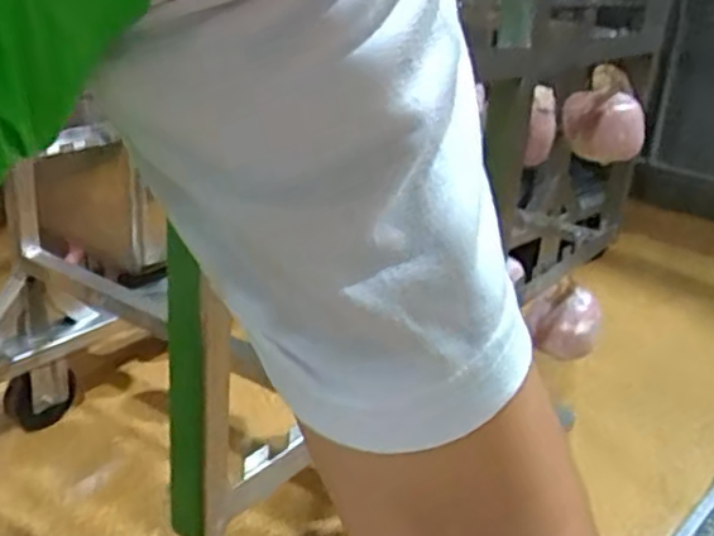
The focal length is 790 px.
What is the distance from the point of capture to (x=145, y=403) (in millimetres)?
1844

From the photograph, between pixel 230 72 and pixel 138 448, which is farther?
pixel 138 448

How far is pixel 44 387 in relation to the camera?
1693 mm

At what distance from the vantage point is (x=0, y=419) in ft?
5.73

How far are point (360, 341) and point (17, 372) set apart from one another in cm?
154.1

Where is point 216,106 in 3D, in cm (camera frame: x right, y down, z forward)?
(-3.4, -3.9, 19.4)

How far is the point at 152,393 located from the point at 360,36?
1783 millimetres

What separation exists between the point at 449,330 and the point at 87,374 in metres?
1.94

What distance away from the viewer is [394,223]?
0.671 feet

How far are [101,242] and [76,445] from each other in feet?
1.87

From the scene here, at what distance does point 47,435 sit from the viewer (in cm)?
176.5

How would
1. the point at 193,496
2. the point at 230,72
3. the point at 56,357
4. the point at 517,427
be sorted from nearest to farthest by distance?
the point at 230,72 → the point at 517,427 → the point at 193,496 → the point at 56,357

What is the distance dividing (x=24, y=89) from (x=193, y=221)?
5.5 centimetres

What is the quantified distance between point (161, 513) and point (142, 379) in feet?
1.56

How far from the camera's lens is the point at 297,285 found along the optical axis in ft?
0.67

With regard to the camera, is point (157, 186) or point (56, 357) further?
point (56, 357)

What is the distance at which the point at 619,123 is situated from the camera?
132.5 centimetres

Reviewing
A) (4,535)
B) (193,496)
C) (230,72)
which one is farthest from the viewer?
(4,535)

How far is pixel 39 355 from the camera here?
1654 millimetres

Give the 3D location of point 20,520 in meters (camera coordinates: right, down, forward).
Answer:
(-0.622, 0.467, 1.490)

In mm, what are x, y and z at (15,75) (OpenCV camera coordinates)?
(-76, -43, 179)

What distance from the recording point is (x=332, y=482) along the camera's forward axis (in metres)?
0.25

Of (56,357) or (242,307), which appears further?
(56,357)
